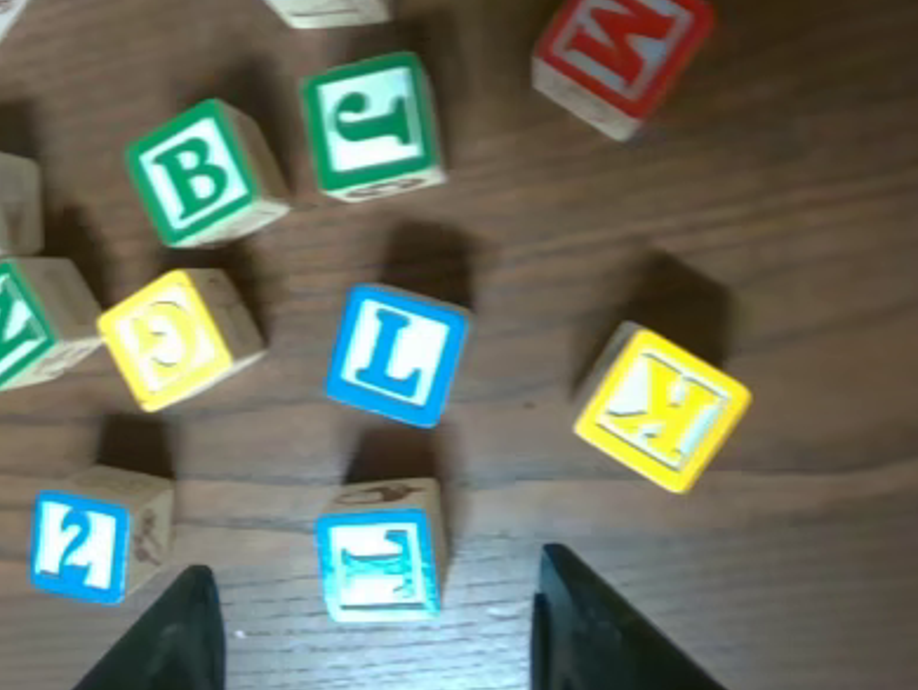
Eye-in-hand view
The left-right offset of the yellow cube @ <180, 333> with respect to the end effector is 4.8 cm left.
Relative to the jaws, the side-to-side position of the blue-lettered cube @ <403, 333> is 1.1 cm right.
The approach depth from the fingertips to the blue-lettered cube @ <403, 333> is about 10.5 cm.
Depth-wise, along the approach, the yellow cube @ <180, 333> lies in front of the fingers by 11.7 cm.
